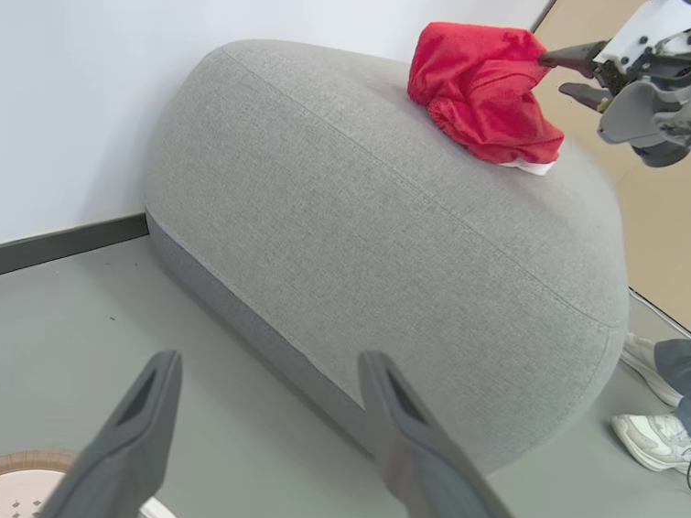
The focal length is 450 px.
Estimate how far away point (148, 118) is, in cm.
57.1
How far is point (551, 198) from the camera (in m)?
0.454
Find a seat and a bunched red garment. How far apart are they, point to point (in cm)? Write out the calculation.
Seat: at (380, 232), depth: about 42.2 cm
Bunched red garment: at (480, 86), depth: about 42.6 cm
Difference across the image: about 17.3 cm
Depth difference = 42.6 - 42.2 = 0.4 cm
Distance = sqrt(difference across the image^2 + depth difference^2) = sqrt(17.3^2 + 0.4^2) = 17.3 cm
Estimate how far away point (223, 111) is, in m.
0.478
